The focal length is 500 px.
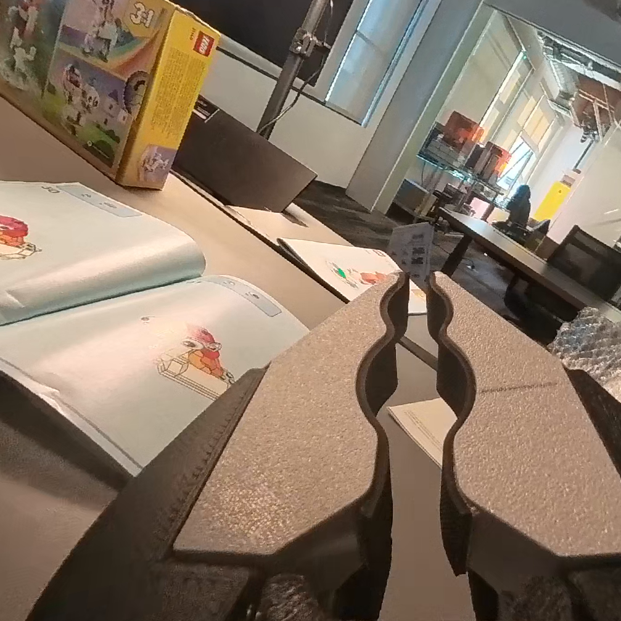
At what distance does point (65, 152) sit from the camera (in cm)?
46.2

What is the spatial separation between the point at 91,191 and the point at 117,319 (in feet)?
0.545

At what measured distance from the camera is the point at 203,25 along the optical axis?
41.8 centimetres

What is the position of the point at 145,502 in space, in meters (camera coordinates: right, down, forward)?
(-0.022, 0.028, 0.078)

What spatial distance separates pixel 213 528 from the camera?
7.2cm

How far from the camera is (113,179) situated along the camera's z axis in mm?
450

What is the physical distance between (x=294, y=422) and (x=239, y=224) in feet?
1.405

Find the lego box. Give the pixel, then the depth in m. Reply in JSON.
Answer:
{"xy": [83, 68], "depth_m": 0.452}

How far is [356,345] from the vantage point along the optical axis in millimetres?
103

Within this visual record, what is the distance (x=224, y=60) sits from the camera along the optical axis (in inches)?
150.72

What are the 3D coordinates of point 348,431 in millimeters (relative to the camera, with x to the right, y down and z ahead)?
(7, 20, 83)

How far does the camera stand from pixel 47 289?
263 mm

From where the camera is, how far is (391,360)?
0.344 feet

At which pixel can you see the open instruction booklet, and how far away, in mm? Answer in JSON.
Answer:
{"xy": [51, 292], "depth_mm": 264}
